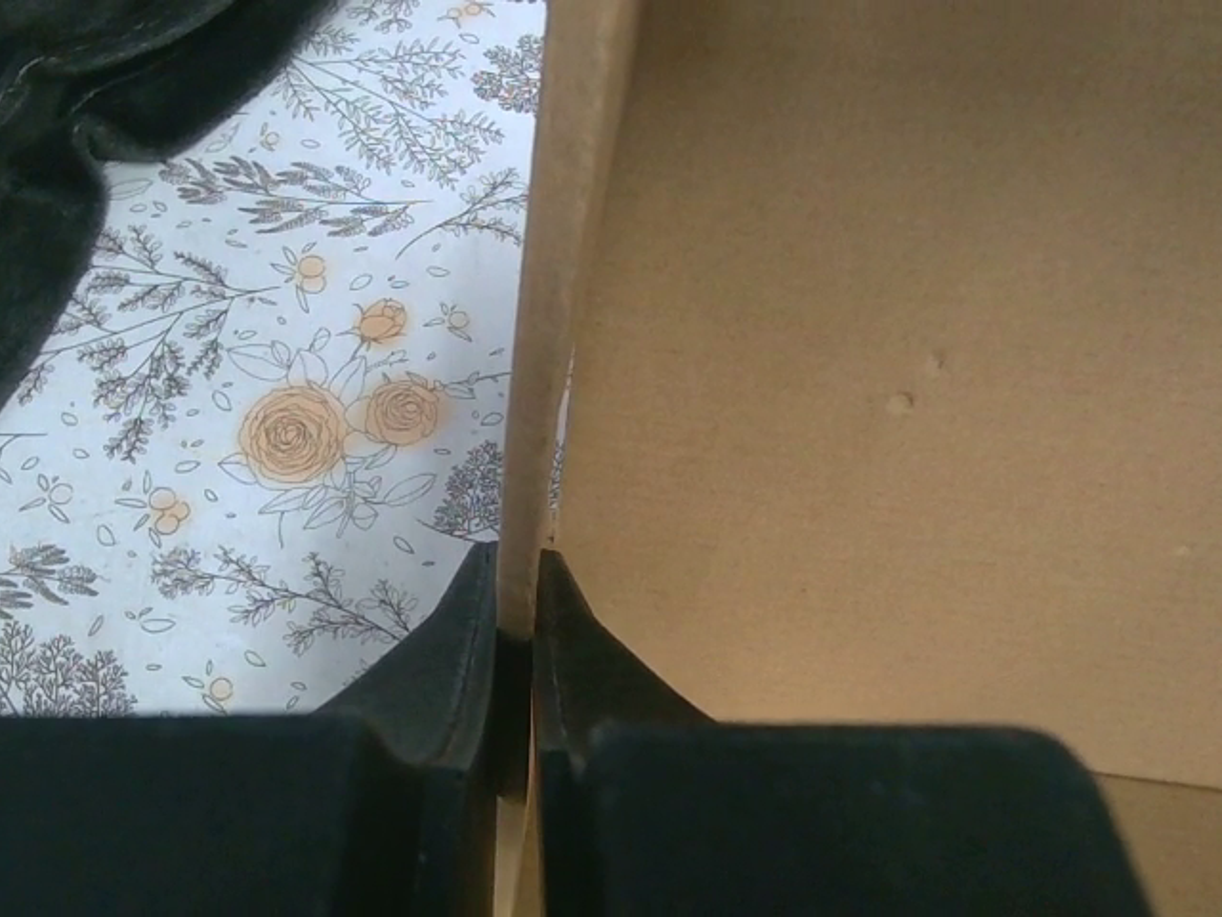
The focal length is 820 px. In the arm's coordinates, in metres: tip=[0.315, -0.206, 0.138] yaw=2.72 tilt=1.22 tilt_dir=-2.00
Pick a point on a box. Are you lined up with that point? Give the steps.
Box: pixel (942, 295)
Spot straight below the gripper: (521, 660)
Offset right in the image ≈ 0.083 m
Offset up in the image ≈ 0.054 m
Image right, in the arm's axes = (cos(yaw), sin(yaw)) = (cos(2.72), sin(2.72)) = (-0.912, 0.409)
Image up, in the arm's axes = (-sin(yaw), cos(yaw)) = (-0.409, -0.912)
Move = offset right × image right + offset up × image up = 0.083 × (-0.912, 0.409) + 0.054 × (-0.409, -0.912) = (-0.098, -0.015) m
New position = tip + move = (0.315, -0.206) + (-0.098, -0.015) = (0.217, -0.221) m
Distance to move = √((-0.098)² + (-0.015)²) = 0.099 m
Lined up (within 0.02 m)? 0.099 ≥ 0.02, so no
